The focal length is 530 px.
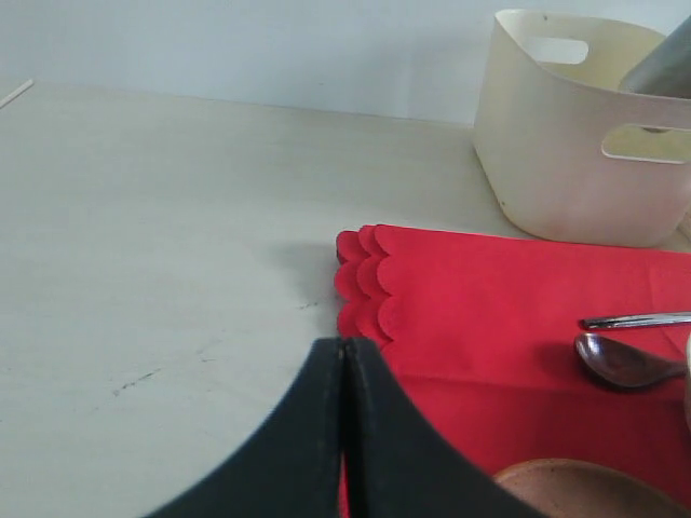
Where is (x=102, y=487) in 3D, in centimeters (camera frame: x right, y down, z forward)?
(-12.0, 12.5, 26.6)

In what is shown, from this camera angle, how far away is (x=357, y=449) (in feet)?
0.280

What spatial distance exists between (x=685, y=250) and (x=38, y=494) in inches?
20.36

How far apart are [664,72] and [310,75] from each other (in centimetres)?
38.1

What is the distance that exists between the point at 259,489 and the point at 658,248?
506mm

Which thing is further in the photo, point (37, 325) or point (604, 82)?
point (604, 82)

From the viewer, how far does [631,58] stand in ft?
1.903

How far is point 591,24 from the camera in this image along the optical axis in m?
0.584

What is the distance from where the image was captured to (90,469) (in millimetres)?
273

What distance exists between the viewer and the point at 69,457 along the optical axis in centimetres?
27.7

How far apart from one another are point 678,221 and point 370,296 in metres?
0.285

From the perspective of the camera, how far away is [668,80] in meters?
0.402

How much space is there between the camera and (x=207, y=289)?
0.388 m

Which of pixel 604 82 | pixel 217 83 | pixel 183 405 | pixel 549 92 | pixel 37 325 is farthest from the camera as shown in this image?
pixel 217 83

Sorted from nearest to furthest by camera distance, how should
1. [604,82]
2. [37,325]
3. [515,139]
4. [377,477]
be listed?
[377,477] < [37,325] < [515,139] < [604,82]

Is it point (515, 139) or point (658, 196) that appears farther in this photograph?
point (515, 139)

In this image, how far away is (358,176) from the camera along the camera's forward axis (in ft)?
1.795

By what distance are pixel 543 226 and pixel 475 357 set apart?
0.175m

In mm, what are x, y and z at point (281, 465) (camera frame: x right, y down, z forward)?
(-8, 30, 69)

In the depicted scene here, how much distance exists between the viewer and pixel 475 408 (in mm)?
317

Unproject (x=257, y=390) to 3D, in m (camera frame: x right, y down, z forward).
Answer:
(-0.052, 0.093, 0.320)

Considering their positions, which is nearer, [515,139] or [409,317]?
[409,317]

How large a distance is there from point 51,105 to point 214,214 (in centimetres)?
29.6
